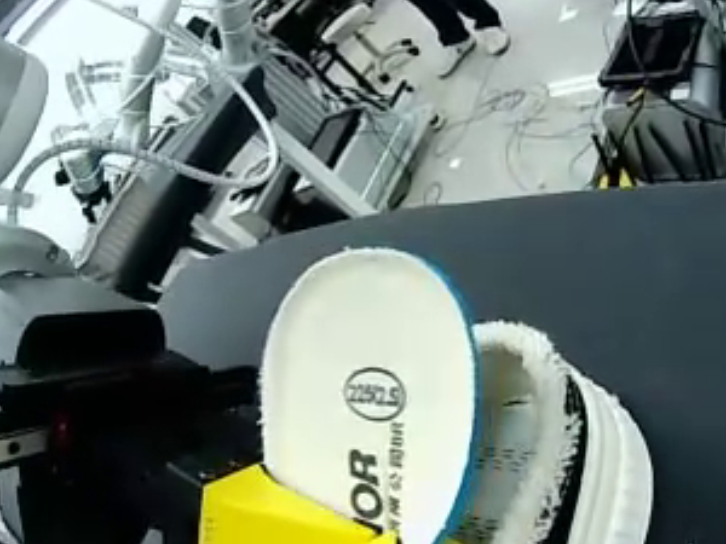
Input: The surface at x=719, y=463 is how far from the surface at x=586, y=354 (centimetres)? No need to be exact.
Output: 6 cm
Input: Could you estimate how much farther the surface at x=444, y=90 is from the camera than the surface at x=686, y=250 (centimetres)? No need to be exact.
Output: 208 cm
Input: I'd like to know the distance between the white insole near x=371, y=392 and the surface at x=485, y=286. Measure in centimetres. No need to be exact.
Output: 12 cm
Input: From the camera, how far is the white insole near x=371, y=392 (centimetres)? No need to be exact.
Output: 11 cm
